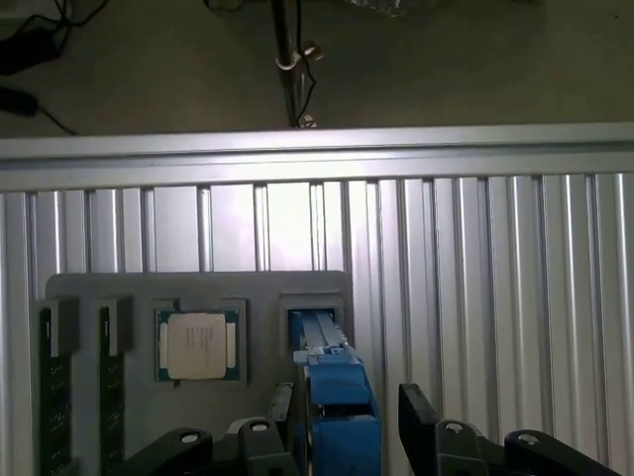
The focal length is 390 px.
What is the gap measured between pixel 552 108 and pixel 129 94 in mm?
1207

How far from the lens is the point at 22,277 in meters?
0.26

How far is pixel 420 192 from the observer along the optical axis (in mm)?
277

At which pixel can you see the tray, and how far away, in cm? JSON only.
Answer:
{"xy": [100, 290], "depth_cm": 26.3}

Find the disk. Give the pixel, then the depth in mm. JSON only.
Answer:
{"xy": [336, 392], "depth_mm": 105}

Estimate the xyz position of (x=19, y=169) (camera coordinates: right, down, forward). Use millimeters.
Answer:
(-206, -51, 267)

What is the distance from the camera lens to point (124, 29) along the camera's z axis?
1.09m

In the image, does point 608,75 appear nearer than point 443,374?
No

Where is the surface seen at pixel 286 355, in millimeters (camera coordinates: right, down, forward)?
(-20, 76, 264)

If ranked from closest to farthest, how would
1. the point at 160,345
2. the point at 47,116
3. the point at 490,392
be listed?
the point at 160,345 < the point at 490,392 < the point at 47,116

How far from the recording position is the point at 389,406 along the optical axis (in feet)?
0.89

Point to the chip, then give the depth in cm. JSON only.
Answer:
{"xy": [196, 345], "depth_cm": 24.9}

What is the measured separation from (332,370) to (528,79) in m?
1.28

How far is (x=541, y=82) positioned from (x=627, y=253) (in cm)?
105.4

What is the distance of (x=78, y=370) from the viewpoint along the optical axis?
10.23 inches

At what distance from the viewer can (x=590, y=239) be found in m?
0.28

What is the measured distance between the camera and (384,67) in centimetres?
109.6

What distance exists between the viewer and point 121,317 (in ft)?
0.81

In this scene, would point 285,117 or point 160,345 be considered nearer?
point 160,345

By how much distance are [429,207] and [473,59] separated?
3.420 feet
